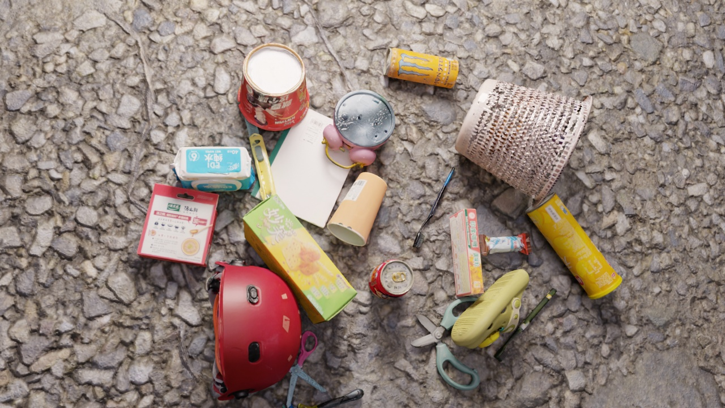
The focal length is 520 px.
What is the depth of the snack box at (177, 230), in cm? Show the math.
Edge pixels: (183, 188), (171, 261)
True size parallel to the image plane ≈ 13.0 cm
Size in pixels = √((183 - 171)² + (261 - 188)²) = 74 px
Depth = focal length · true size / size in pixels = 520 · 13.0 / 74 = 91.4 cm
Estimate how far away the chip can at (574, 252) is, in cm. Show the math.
Edge pixels: (541, 201), (610, 292)
True size parallel to the image plane ≈ 22.4 cm
Size in pixels = √((610 - 541)² + (292 - 201)²) = 114 px
Depth = focal length · true size / size in pixels = 520 · 22.4 / 114 = 102.2 cm
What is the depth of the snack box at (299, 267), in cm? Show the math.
Edge pixels: (254, 206), (339, 312)
True size parallel to the image plane ≈ 22.8 cm
Size in pixels = √((339 - 254)² + (312 - 206)²) = 136 px
Depth = focal length · true size / size in pixels = 520 · 22.8 / 136 = 87.2 cm
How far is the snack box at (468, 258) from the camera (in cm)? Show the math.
Edge pixels: (463, 208), (470, 295)
True size parallel to the image plane ≈ 16.3 cm
Size in pixels = √((470 - 463)² + (295 - 208)²) = 87 px
Depth = focal length · true size / size in pixels = 520 · 16.3 / 87 = 97.4 cm
